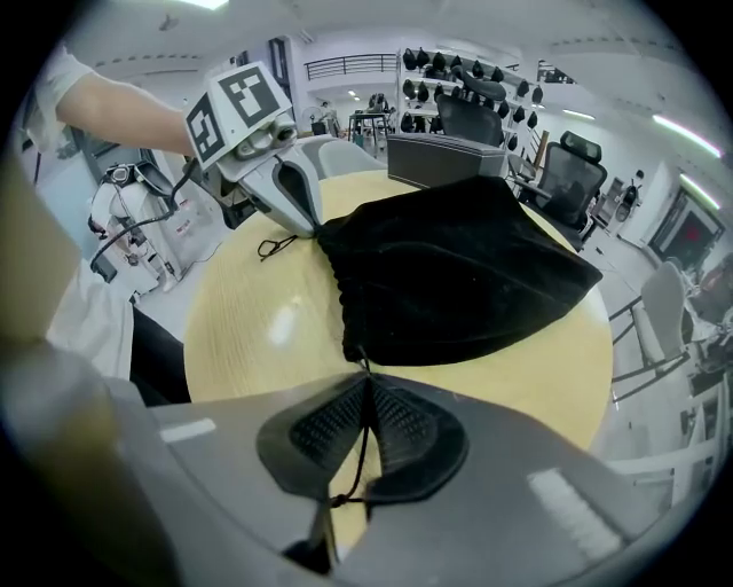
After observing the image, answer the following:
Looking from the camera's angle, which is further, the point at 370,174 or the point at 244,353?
the point at 370,174

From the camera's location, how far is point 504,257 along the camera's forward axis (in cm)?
16.2

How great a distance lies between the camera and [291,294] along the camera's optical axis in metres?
0.16

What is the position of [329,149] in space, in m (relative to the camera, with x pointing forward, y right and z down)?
(0.576, -0.165, -0.553)

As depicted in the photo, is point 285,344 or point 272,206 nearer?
point 285,344

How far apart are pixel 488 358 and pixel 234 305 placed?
0.24m

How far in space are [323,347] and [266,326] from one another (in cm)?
5.9

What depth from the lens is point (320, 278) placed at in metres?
0.17

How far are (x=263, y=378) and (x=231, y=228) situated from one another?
4.022 ft

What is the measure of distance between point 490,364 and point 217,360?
229mm

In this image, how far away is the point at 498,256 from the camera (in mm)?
164

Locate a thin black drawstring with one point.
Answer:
(363, 448)

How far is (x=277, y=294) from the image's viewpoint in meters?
0.16

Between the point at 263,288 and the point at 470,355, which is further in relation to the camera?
the point at 263,288

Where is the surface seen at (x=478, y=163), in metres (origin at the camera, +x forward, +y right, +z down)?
(0.196, 0.157, -0.182)

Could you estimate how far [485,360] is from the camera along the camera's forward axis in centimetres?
11.3

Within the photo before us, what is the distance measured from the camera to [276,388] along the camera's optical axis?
0.11 metres

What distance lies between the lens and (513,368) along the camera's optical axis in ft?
0.35
